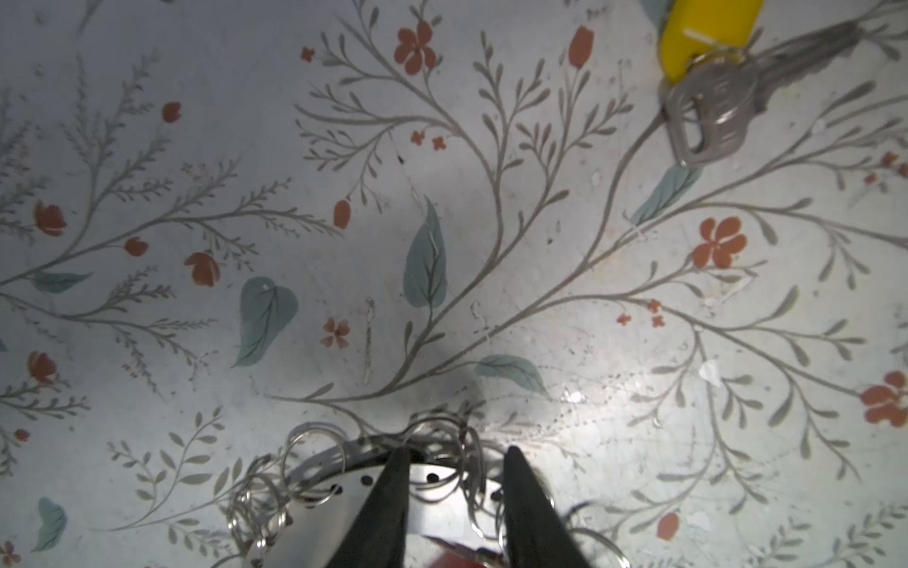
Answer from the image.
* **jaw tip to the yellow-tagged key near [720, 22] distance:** 137 mm
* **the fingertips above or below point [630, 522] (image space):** above
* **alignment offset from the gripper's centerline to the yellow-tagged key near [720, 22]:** right by 72 mm / up by 108 mm
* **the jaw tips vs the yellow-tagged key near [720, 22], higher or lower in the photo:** lower
